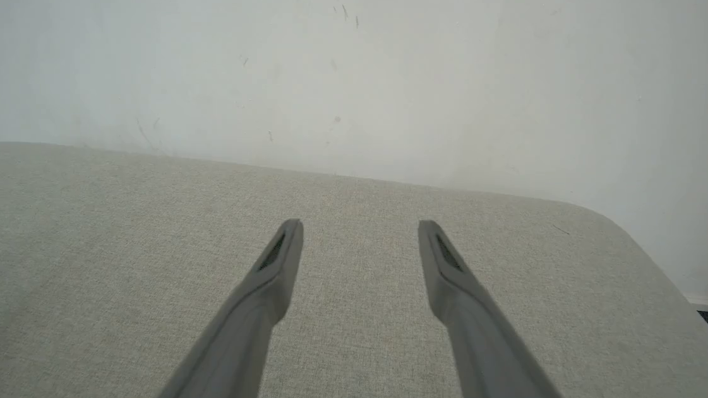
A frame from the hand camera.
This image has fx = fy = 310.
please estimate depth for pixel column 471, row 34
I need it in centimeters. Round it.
about 43 centimeters
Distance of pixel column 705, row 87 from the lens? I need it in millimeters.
about 420 millimeters
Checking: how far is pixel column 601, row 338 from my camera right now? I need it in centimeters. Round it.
about 26 centimeters
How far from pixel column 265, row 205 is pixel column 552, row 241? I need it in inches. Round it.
about 14 inches
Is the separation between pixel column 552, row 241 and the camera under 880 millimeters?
yes
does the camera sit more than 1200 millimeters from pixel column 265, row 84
no
